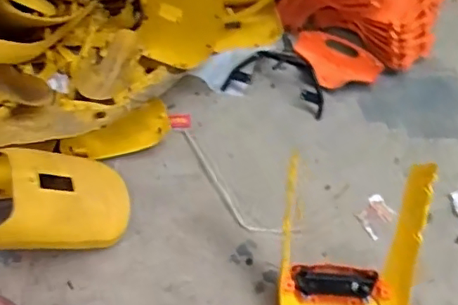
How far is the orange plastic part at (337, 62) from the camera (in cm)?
175.8
